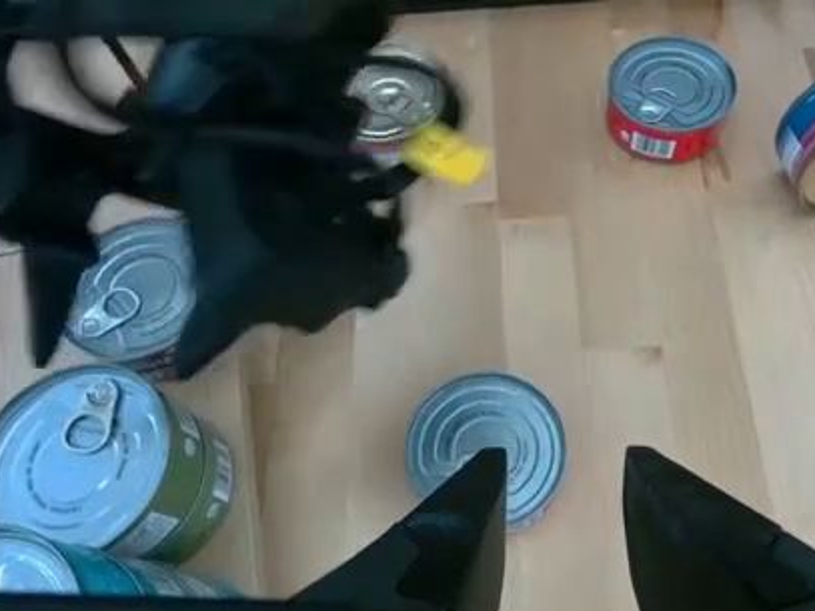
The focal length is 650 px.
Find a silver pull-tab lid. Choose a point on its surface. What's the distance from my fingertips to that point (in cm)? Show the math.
Where the fingertips would meet: at (566, 479), depth ≈ 11.0 cm
Silver pull-tab lid: at (89, 429), depth ≈ 27.2 cm
Ahead = object depth - fingertip depth = 27.2 - 11.0 = 16.2 cm
Right of the fingertips ≈ -18.6 cm
Down from the fingertips ≈ 0.8 cm
Total distance = sqrt(ahead^2 + right^2 + down^2) = sqrt(16.2^2 + (-18.6)^2 + 0.8^2) = 24.7 cm
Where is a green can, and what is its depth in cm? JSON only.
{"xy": [103, 469], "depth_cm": 26.4}
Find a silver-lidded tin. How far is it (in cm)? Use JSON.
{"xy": [133, 301], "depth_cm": 32.9}
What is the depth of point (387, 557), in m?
0.067
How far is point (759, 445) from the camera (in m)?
0.367
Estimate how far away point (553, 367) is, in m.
0.389
